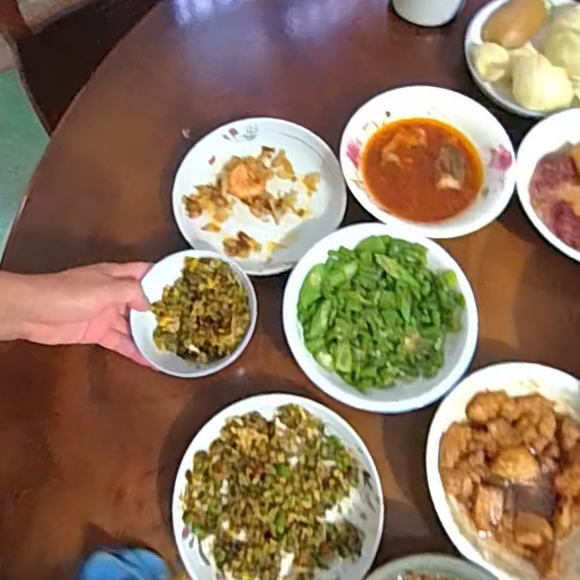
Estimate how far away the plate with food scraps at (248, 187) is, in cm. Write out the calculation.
Edge pixels: (171, 196), (346, 196)
Physical size: about 19.0 cm
Size in the image = 346 - 171 = 175 px
Focal length: about 580 px
Distance from the camera = focal length * physical size / size in the image = 580 * 19.0 / 175 = 63.0 cm
